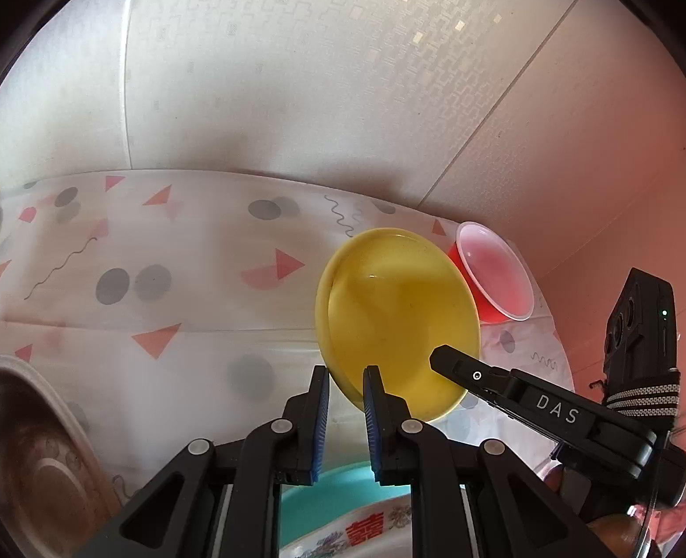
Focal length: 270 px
the spot at pixel (x=429, y=289) distance from viewpoint - 18.6 cm
camera depth of the spot at pixel (x=112, y=311) - 13.6 cm
the spot at pixel (x=421, y=249) range from camera - 17.8 cm
the spot at pixel (x=277, y=333) or the spot at pixel (x=372, y=100) farther away - the spot at pixel (x=372, y=100)
the spot at pixel (x=520, y=118) distance from viewpoint - 25.4 cm
Euclidean the spot at pixel (x=520, y=118)–the spot at pixel (x=277, y=333) - 38.5 cm
camera depth of the spot at pixel (x=205, y=96) - 18.3 cm
